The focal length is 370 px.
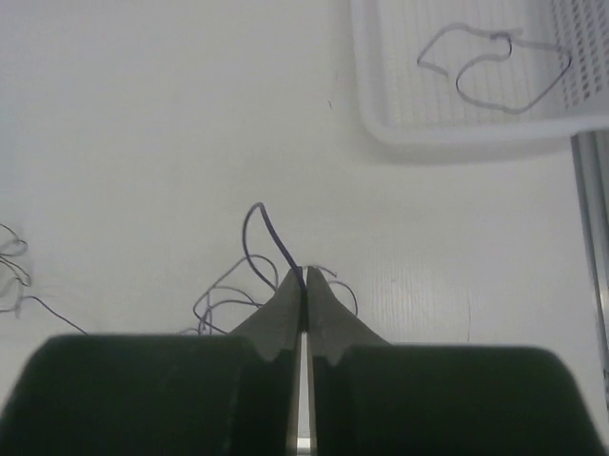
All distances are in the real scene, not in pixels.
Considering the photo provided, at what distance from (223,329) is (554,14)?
548 mm

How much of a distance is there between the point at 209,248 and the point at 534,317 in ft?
1.339

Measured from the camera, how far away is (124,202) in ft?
1.650

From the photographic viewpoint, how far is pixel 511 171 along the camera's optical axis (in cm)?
46.7

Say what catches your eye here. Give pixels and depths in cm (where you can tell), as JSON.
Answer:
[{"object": "looped cable", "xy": [516, 111]}, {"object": "dark cable", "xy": [277, 238]}, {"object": "white tray", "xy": [457, 133], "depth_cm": 44.0}]

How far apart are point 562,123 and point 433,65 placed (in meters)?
0.171

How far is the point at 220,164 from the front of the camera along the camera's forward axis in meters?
0.498

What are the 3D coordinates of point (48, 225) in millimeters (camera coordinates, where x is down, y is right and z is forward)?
(-5, -358, 506)

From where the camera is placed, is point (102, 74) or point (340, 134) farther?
point (102, 74)

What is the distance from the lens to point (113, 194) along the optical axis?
50.6 centimetres

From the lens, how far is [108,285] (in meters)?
0.485

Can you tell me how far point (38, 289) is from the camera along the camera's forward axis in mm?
492

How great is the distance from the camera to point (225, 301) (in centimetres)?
46.9

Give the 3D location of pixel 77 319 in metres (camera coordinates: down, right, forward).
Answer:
(0.119, -0.301, 0.481)

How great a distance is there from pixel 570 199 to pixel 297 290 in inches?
19.04

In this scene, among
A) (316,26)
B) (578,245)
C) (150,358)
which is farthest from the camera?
(316,26)

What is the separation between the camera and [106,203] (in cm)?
50.5

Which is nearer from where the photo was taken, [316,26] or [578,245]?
[578,245]
